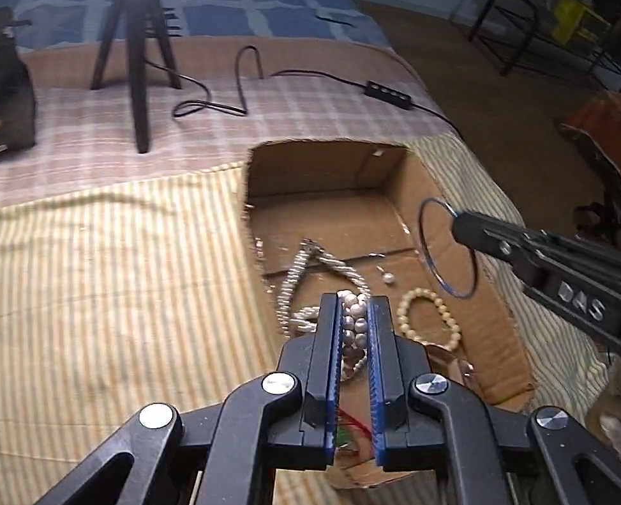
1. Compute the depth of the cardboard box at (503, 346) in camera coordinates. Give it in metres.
0.290
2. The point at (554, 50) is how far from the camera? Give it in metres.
2.034
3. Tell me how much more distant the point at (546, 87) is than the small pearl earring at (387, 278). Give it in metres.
1.378
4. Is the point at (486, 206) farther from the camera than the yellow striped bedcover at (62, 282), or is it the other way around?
point at (486, 206)
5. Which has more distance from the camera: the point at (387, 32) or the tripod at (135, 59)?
point at (387, 32)
